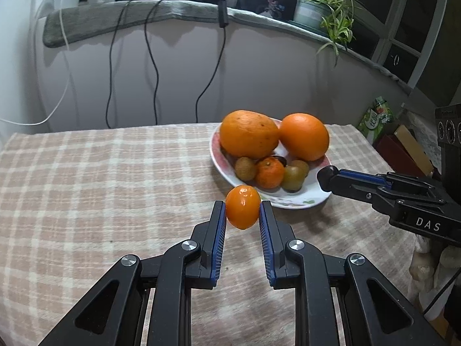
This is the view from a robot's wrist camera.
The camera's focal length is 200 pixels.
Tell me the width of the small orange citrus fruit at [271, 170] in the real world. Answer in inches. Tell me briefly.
Probably around 1.3 inches.
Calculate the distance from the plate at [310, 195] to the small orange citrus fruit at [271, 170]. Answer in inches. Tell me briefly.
roughly 2.4 inches
